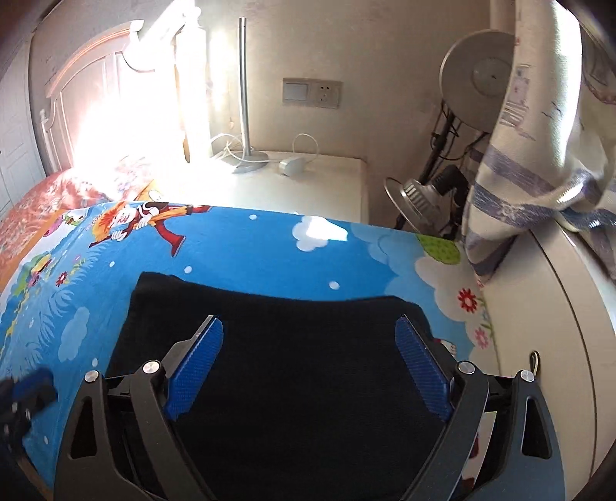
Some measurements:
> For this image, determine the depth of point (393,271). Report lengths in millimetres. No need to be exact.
around 322mm
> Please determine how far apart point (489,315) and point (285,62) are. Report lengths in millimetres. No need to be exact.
around 767mm
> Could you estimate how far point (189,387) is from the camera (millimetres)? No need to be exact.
around 76mm
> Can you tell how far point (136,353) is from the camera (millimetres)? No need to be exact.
around 173mm
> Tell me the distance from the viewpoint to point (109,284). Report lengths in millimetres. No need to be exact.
around 274mm
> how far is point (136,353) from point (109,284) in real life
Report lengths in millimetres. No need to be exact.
around 184mm
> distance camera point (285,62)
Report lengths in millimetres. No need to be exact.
around 514mm
